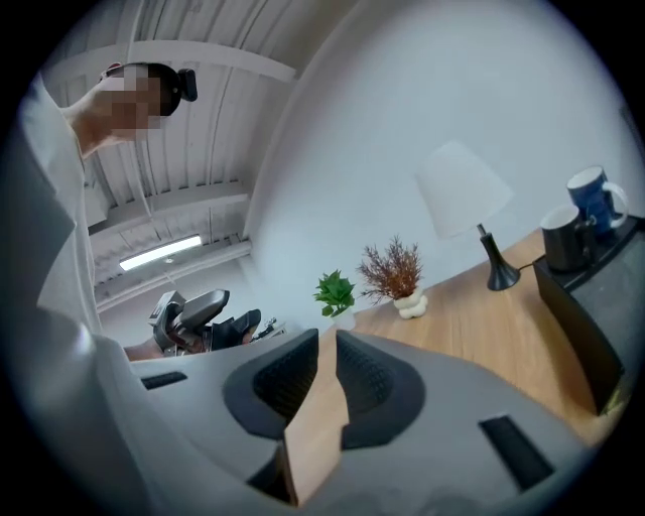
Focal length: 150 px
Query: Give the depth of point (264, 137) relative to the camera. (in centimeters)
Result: 148.1 cm.
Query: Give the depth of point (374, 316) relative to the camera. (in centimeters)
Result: 66.4 cm.
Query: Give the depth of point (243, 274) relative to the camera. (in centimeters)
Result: 361.2 cm.
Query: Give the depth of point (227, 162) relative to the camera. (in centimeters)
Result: 175.7 cm.
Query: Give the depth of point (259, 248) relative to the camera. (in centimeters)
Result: 284.1 cm.
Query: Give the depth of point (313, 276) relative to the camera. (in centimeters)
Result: 190.5 cm.
